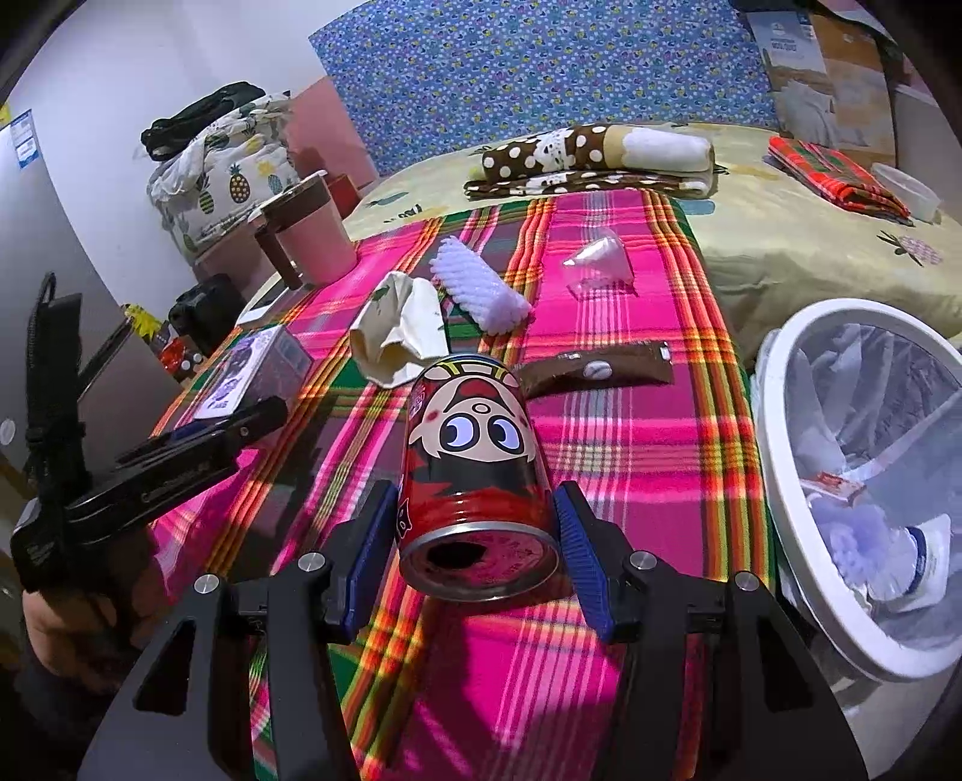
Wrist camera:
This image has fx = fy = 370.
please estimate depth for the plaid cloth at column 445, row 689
About 10.3 cm from the camera.
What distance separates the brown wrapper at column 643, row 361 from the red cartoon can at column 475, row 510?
Just about 12.5 cm.
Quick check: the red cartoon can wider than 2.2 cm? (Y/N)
Y
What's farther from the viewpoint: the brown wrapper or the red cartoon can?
It's the brown wrapper.
